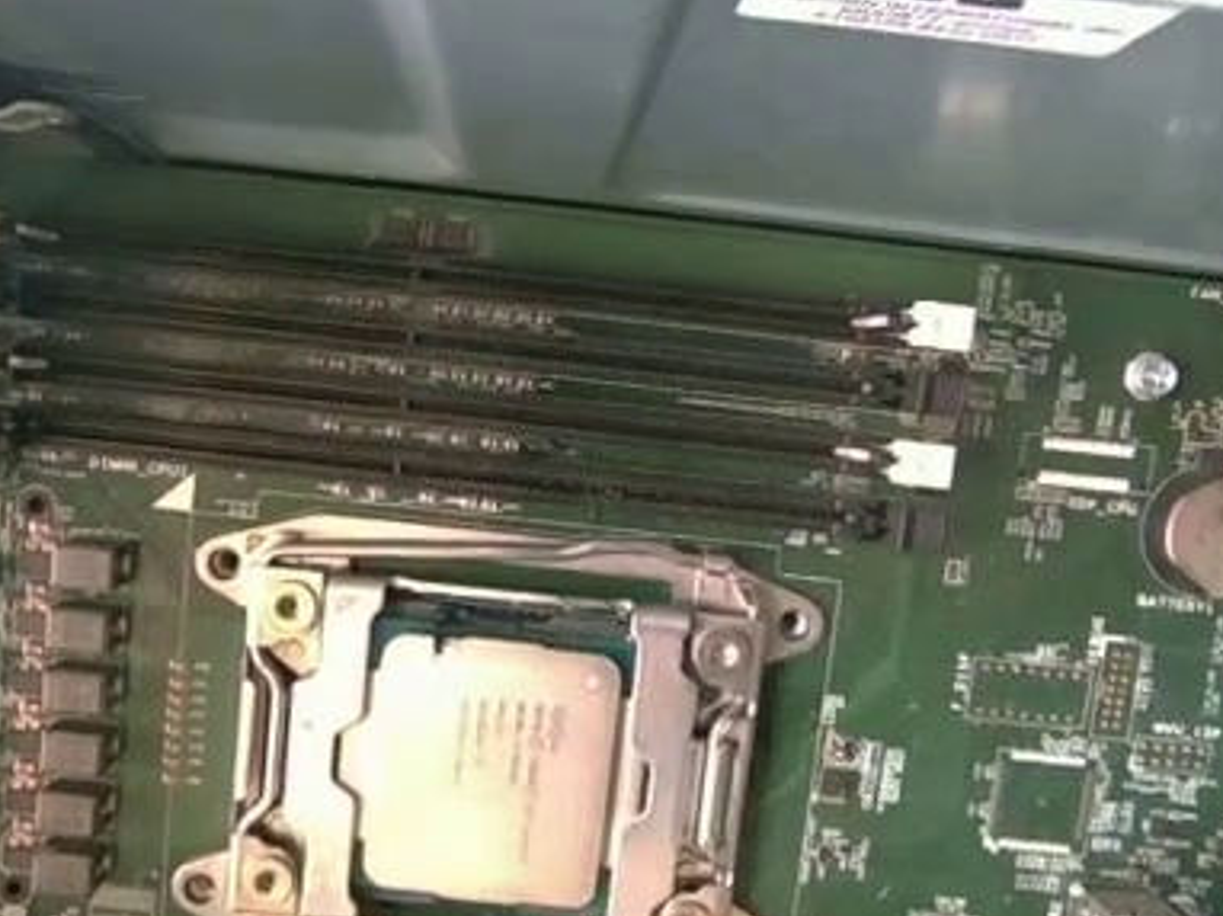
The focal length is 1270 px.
distance from camera to the green board at (1010, 827) ... 217 millimetres
range to the cpu at (472, 767) ... 208 millimetres
width of the cpu at (472, 767) in scene ... 45 millimetres
